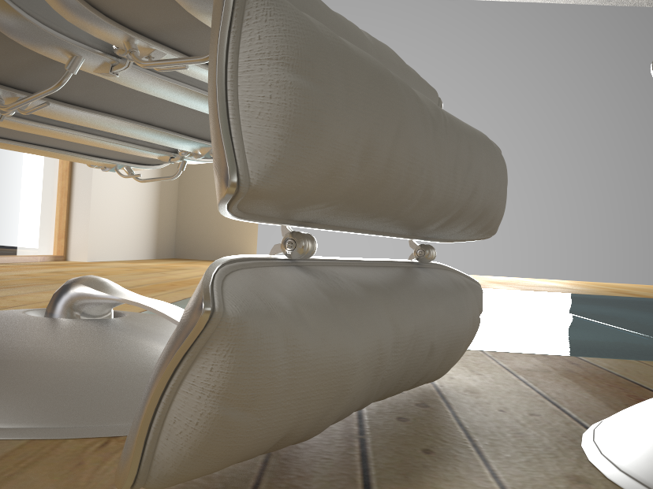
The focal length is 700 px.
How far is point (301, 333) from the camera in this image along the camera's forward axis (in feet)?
1.40

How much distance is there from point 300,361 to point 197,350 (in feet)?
0.24

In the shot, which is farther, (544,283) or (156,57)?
(544,283)

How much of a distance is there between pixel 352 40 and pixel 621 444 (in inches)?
16.3

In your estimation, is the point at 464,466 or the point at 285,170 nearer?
the point at 285,170

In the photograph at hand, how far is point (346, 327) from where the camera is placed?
481 millimetres

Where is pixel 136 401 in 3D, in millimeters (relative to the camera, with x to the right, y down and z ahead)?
(-157, 129, 577)

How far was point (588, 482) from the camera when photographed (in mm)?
500

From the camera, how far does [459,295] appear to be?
0.75m

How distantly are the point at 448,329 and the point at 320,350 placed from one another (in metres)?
0.27

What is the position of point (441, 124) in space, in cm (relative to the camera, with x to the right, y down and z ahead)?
(9, -10, 57)

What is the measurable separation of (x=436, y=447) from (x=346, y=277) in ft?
0.51

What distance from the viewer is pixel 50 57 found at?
559 millimetres

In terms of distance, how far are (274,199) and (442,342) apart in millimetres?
339

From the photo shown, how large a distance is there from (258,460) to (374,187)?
8.4 inches

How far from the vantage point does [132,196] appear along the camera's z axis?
4.94 metres

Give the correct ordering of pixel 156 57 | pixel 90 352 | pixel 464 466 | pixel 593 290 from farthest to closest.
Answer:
1. pixel 593 290
2. pixel 90 352
3. pixel 156 57
4. pixel 464 466

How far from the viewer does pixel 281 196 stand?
39 centimetres

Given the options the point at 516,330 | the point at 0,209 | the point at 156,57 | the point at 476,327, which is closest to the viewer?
the point at 156,57

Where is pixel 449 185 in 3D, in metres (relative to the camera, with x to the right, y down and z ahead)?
(0.11, -0.05, 0.60)

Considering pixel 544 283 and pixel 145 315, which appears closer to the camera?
pixel 145 315

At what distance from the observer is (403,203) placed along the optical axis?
1.75ft

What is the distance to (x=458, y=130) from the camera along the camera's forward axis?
0.63 meters
